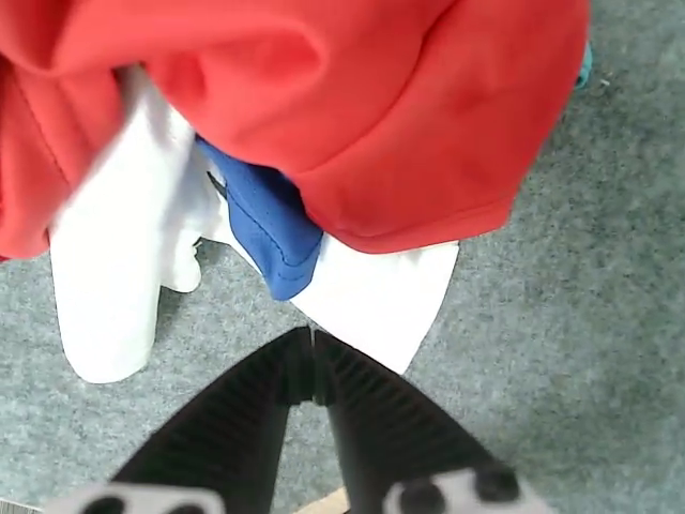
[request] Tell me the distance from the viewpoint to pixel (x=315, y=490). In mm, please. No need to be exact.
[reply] around 247 mm
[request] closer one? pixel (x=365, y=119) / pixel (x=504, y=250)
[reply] pixel (x=365, y=119)
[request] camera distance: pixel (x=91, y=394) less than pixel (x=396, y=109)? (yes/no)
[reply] no
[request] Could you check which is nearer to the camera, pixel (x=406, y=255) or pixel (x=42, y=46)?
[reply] pixel (x=42, y=46)
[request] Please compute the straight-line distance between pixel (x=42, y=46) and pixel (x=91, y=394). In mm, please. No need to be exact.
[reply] around 195 mm
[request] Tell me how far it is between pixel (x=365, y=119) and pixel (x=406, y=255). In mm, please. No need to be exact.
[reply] around 81 mm
